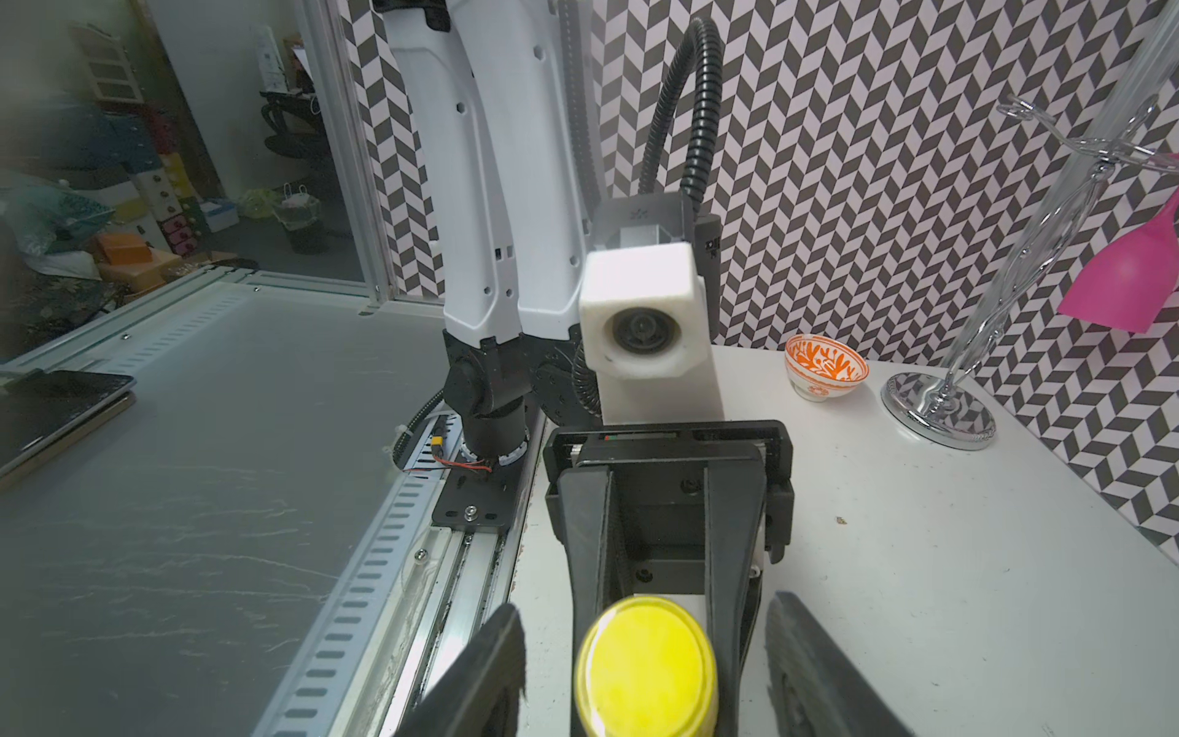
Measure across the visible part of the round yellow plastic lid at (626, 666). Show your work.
Actual size ≈ 3.2 cm
Opposite edges: (576, 666), (715, 666)
Size in pixels = 715 − 576 = 139 px
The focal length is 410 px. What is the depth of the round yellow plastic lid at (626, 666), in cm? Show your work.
Distance = focal length × actual size ÷ size in pixels = 410 × 3.2 ÷ 139 = 9.4 cm
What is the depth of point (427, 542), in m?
0.358
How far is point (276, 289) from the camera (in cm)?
64.8
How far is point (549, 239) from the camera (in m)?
0.257
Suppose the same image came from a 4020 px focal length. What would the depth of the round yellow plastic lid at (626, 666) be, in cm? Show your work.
Distance = focal length × actual size ÷ size in pixels = 4020 × 3.2 ÷ 139 = 92.5 cm
